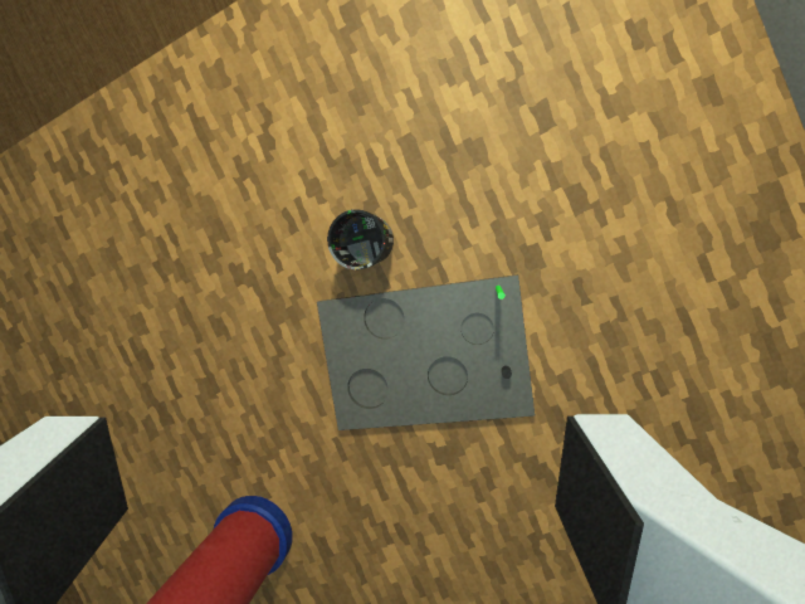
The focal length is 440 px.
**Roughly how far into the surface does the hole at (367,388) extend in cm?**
0.7

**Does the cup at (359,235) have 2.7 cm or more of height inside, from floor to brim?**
yep

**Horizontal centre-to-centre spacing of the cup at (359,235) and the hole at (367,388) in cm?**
15.4

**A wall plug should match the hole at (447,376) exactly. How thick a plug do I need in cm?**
4.1

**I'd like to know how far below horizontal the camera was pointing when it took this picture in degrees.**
78

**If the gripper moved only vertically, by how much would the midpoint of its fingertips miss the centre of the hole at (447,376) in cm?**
9.7

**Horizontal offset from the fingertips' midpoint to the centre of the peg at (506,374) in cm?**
10.1

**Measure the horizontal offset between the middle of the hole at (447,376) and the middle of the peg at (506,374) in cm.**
5.8

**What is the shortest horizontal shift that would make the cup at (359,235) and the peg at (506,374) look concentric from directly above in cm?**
18.8

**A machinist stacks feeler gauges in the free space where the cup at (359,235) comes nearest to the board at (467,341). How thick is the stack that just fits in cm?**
2.9

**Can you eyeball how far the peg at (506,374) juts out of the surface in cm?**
1.3

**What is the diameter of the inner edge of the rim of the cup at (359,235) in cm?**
4.9

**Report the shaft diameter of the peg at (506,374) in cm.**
0.9

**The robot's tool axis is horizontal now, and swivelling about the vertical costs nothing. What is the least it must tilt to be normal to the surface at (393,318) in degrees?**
90

